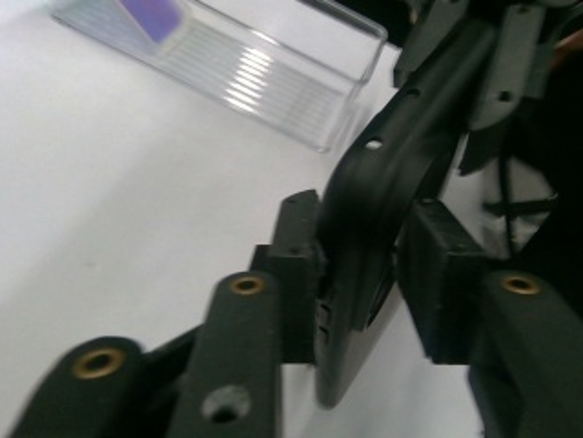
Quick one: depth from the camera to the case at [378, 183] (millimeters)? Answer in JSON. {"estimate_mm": 90}
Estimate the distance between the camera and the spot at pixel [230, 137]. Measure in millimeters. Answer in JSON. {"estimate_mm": 310}
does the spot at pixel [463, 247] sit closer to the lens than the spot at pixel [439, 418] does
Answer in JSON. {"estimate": true}
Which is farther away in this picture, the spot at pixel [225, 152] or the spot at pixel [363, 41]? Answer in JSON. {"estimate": "spot at pixel [363, 41]"}
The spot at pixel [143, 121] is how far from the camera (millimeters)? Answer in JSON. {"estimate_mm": 294}
